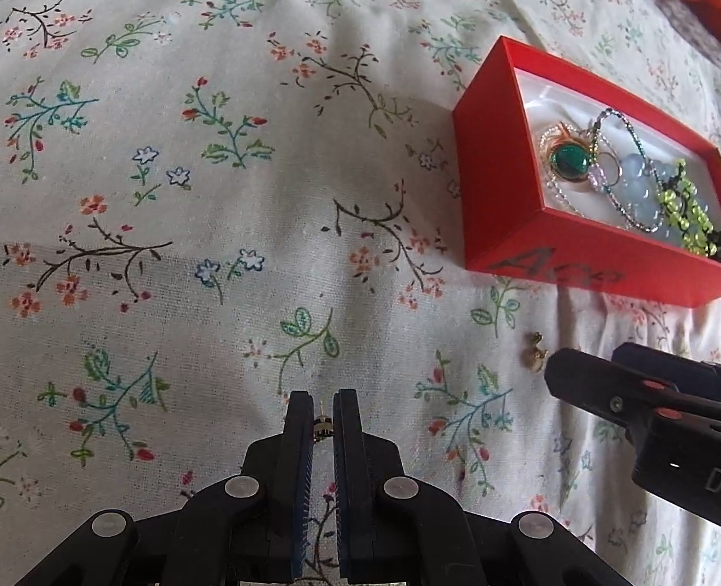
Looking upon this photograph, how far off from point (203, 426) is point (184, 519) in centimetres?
6.0

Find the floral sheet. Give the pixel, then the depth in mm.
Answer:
(155, 186), 141 mm

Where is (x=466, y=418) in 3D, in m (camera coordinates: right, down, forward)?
(0.041, 0.048, 0.154)

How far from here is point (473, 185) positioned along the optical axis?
0.585 feet

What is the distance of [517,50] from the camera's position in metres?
0.16

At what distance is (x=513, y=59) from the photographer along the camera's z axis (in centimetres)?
16.7

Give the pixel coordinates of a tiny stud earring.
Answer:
(323,421)

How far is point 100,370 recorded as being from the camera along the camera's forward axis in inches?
4.54

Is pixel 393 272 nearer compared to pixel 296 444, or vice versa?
pixel 296 444

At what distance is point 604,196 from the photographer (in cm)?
17.1

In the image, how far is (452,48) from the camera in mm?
220

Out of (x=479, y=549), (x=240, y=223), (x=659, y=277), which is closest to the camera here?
(x=479, y=549)

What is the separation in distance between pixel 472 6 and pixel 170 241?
0.30 meters

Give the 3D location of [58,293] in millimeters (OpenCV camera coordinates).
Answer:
(-102, 0, 117)

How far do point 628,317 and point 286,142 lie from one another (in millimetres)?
192

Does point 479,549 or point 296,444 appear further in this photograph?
point 296,444

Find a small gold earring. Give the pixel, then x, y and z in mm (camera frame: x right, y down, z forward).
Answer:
(535, 354), at (78, 27, 174)

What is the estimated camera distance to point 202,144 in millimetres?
153

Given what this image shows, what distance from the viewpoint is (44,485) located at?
3.81 inches

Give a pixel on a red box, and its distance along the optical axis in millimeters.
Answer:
[502,174], 154 millimeters

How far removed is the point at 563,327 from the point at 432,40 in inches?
6.96
